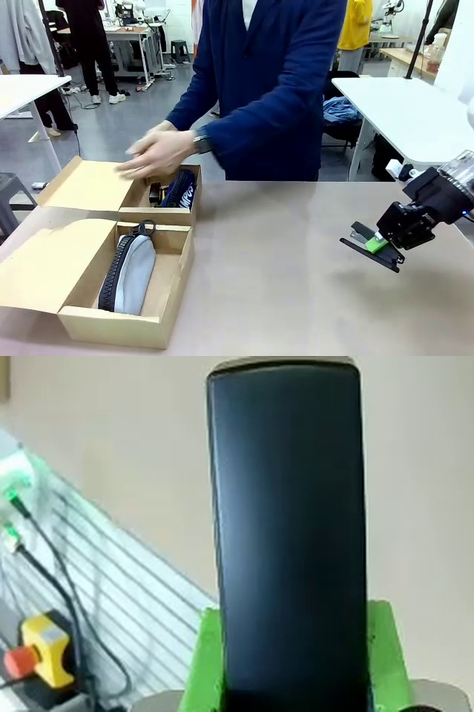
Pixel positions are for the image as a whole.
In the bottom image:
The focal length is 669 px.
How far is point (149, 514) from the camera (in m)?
0.417
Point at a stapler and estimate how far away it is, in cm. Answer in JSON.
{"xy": [290, 562], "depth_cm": 11.7}
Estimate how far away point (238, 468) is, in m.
0.116
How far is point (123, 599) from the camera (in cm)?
76.2
